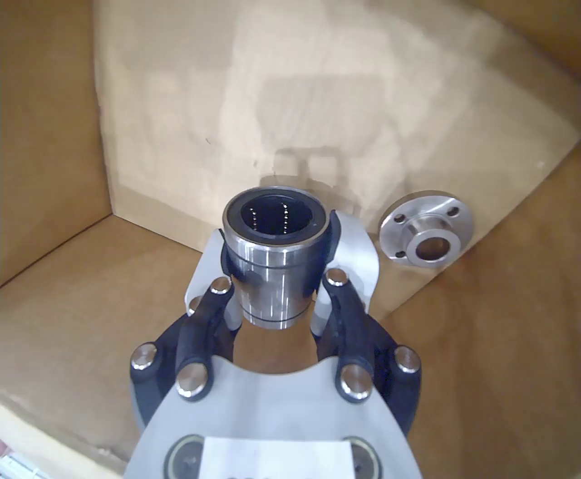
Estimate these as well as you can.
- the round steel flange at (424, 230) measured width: 5.9 centimeters
